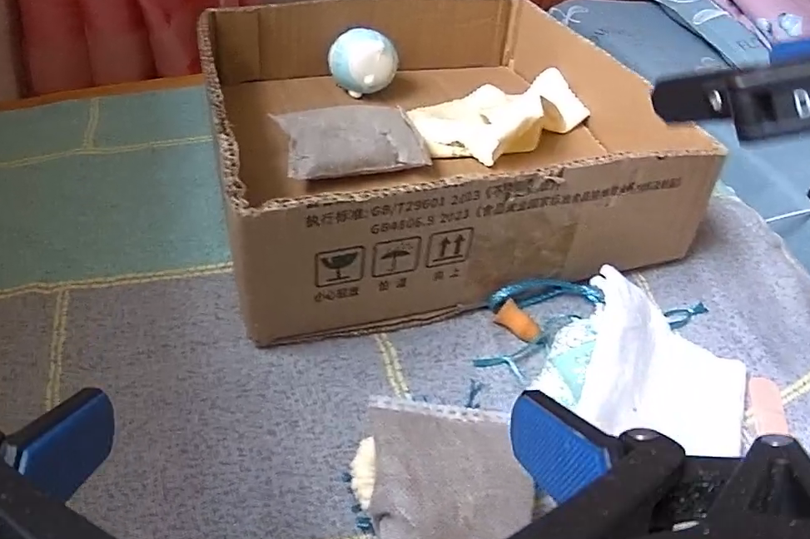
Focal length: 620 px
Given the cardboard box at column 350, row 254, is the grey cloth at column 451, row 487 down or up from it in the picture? Down
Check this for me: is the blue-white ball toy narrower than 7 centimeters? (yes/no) Yes
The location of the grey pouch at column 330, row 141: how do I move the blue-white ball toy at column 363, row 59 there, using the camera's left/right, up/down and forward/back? Left 2.4 centimeters; down 6.7 centimeters; back 6.5 centimeters
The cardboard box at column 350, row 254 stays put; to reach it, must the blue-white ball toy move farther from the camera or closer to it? Closer
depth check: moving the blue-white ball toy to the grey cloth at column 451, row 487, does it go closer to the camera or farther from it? Closer
